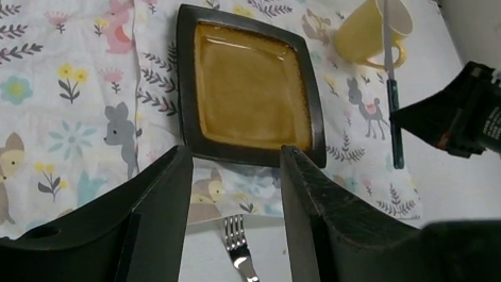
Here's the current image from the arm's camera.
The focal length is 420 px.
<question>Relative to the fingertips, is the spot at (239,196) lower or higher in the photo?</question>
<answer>Lower</answer>
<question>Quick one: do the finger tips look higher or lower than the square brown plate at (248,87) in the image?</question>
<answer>Lower</answer>
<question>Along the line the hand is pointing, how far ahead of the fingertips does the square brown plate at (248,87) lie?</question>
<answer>About 26.2 cm</answer>
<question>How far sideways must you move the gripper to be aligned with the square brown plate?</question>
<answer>Right 0.5 cm</answer>
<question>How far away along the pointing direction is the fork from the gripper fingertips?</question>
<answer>About 8.2 cm</answer>
